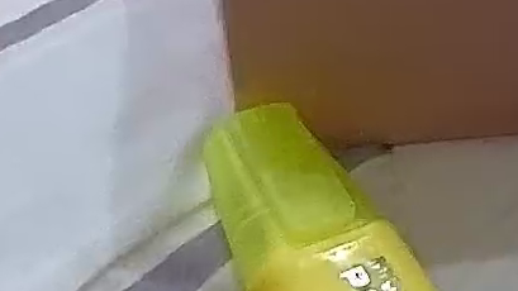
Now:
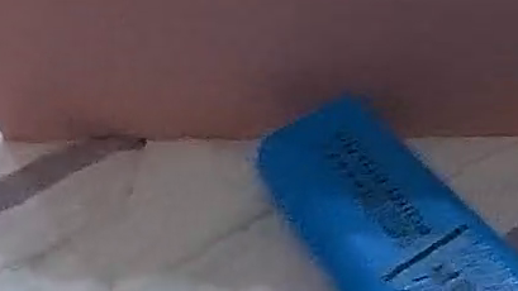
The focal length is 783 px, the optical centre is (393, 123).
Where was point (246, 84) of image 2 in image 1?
[514, 81]
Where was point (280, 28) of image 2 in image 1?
out of view
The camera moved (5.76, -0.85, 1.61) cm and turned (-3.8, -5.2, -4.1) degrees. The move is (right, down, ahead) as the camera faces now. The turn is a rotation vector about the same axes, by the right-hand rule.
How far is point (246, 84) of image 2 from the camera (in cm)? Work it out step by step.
Same point in image 1: (514, 81)
Lens distortion: small
Without the rotation = (514, 81) rotated by (3.8, 5.2, 4.1) degrees = (594, 39)
Parallax in x = 594 − 246 = 348 px
Pixels from centre = 594 − 393 = 201 px
Depth = (focal length × move right − pixels from centre × move ahead) ÷ parallax = (783 × 5.76 − 201 × 1.61) ÷ 348 = (4510.08 − 323.61) ÷ 348 = 4186.47 ÷ 348 = 12.0 cm
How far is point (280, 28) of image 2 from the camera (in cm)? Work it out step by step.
Same point in image 1: out of view, so can't triangulate
Estimated depth ≈ 11.0 cm
